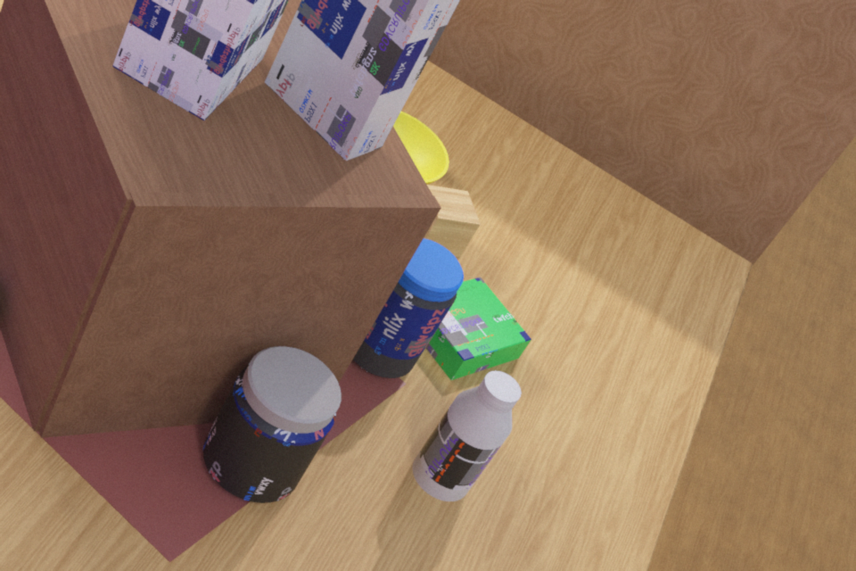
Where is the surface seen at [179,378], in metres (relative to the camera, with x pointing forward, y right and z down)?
(1.055, -0.175, 0.066)

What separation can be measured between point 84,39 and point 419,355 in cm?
38.8

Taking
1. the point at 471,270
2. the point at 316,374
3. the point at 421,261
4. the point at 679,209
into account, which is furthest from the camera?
the point at 679,209

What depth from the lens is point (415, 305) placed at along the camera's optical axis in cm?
116.6

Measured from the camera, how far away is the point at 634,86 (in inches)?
62.83

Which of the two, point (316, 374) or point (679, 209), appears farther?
point (679, 209)

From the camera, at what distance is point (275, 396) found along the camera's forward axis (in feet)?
3.36

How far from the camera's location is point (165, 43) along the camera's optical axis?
3.154 feet

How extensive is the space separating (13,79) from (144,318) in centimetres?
21.0

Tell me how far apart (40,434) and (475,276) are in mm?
473

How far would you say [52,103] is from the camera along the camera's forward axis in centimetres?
99.8

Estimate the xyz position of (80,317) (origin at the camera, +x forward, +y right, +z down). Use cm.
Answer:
(96.7, -22.5, 2.1)

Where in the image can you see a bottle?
(467, 438)

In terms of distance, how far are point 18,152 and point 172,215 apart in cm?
19.4

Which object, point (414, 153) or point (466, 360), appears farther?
point (414, 153)

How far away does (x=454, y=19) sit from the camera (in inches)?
64.12

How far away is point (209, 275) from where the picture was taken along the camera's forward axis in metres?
0.98

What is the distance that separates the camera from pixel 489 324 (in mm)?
1292
